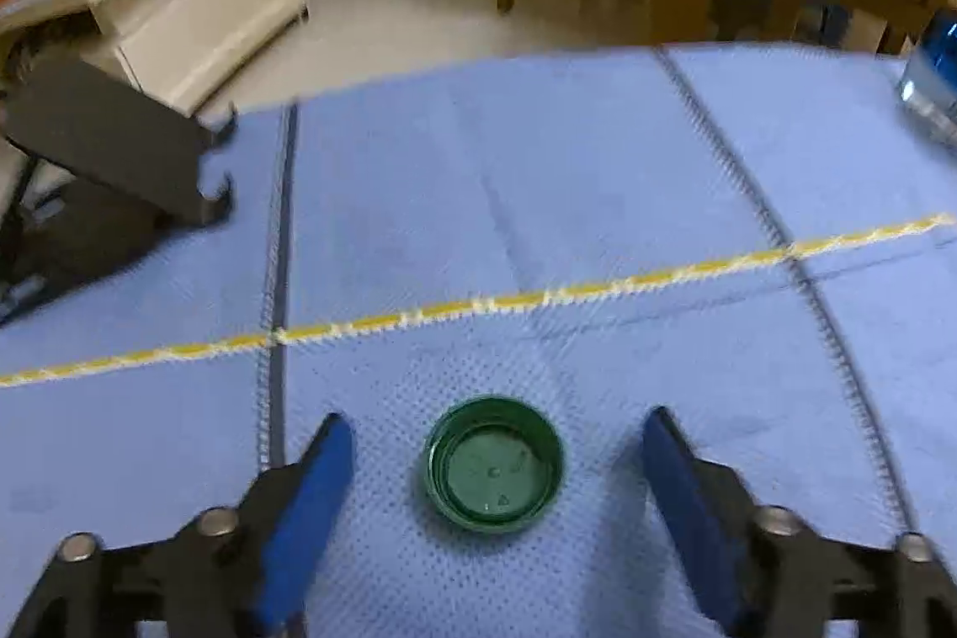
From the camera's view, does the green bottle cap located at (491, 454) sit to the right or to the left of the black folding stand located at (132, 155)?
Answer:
right
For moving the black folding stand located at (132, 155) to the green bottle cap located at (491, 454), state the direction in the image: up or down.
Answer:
down
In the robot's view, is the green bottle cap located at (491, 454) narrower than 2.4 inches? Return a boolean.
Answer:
true
